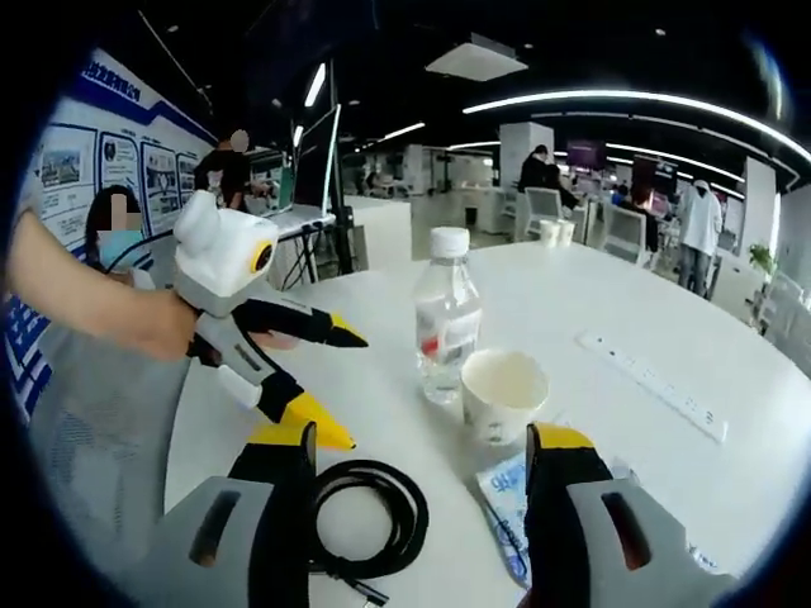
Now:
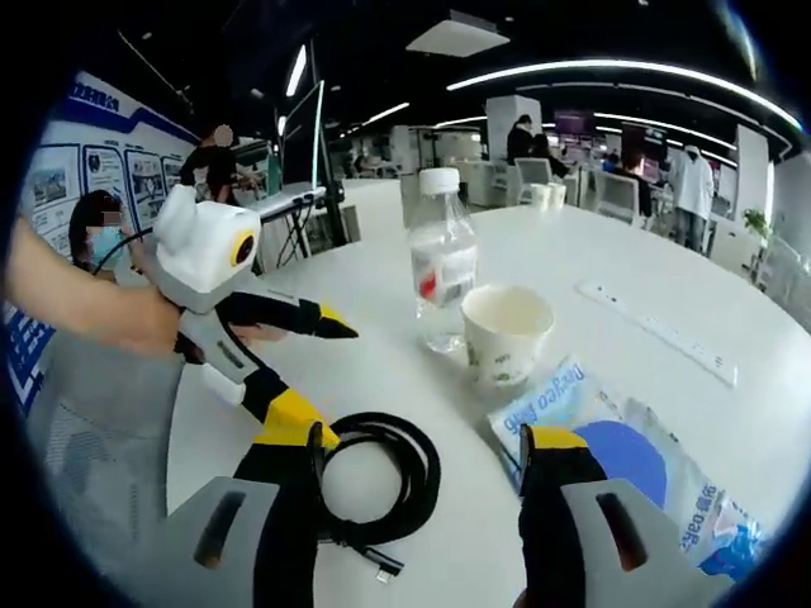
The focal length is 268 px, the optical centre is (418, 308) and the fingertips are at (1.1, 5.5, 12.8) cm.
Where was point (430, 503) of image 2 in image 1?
[417, 546]
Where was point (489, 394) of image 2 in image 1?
[481, 451]
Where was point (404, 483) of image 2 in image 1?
[394, 528]
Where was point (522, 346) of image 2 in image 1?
[515, 416]
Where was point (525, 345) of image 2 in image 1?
[517, 415]
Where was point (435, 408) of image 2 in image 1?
[428, 459]
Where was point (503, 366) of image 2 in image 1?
[496, 431]
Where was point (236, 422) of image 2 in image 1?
[241, 430]
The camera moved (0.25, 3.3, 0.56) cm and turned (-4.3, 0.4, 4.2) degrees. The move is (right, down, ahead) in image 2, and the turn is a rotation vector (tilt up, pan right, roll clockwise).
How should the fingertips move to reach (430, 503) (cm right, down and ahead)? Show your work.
Match in image 1: (417, 546)
Lens distortion: too large to triangulate
Depth by eye ≈ 13.8 cm
Right of the camera ≈ 0.8 cm
Down from the camera ≈ 12.4 cm
From the fingertips = (right, down, depth) - fingertips = (0.8, 12.4, 13.8) - (1.1, 5.5, 12.8) = (-0.3, 6.9, 1.0) cm
Would closing now pinch that exact spot? no
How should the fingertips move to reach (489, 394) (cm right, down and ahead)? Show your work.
Match in image 1: (481, 451)
Lens distortion: too large to triangulate
Depth by eye ≈ 21.1 cm
Right of the camera ≈ 6.0 cm
Down from the camera ≈ 7.2 cm
From the fingertips = (right, down, depth) - fingertips = (6.0, 7.2, 21.1) - (1.1, 5.5, 12.8) = (4.9, 1.7, 8.3) cm
Would closing now pinch that exact spot? no
